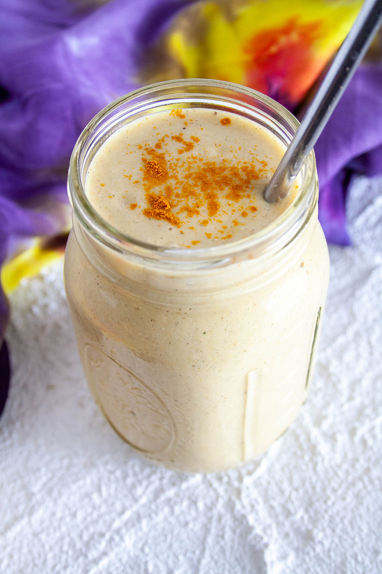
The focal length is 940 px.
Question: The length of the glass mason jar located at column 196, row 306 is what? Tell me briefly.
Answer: Roughly 4.7in.

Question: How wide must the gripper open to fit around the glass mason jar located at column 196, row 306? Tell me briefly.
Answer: Somewhere near 3.0in.

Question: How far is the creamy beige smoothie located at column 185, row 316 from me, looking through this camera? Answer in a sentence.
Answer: I'd say 10.7in.

